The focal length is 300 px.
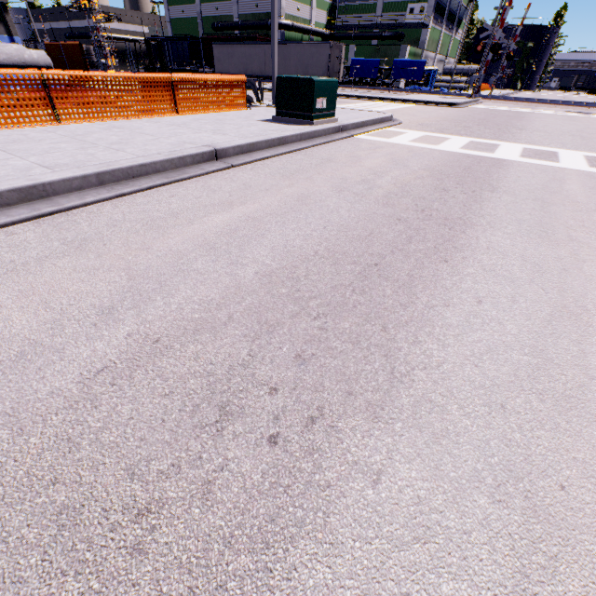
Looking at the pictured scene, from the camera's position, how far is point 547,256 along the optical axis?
3.17 m

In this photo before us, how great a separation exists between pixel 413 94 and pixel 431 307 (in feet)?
117

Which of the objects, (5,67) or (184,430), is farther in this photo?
(5,67)

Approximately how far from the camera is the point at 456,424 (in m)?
1.58

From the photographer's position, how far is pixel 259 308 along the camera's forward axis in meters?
2.28

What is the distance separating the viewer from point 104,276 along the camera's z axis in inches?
100

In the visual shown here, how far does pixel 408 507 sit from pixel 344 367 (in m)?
0.77

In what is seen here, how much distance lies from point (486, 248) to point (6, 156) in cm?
680

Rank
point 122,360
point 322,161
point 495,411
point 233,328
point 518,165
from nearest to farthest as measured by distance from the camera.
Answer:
point 495,411
point 122,360
point 233,328
point 322,161
point 518,165

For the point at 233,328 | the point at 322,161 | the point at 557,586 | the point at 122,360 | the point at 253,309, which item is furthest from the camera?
the point at 322,161

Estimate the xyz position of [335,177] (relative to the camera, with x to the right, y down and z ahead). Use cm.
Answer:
(67, -214, 530)

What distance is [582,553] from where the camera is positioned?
3.81 ft

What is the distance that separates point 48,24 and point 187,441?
111980mm

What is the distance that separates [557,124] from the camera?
1417 cm

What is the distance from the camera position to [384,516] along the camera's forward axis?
1233 millimetres

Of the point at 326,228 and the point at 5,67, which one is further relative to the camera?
the point at 5,67

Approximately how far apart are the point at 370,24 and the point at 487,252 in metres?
61.2

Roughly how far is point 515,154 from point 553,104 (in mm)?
26716

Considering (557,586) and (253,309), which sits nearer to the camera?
(557,586)

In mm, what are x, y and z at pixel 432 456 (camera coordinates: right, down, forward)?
(649, 765, 1437)

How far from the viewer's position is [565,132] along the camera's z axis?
11.7 metres

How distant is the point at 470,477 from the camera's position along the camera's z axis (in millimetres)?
1369

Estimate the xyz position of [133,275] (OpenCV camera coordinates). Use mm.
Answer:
(-1422, -197, 2578)
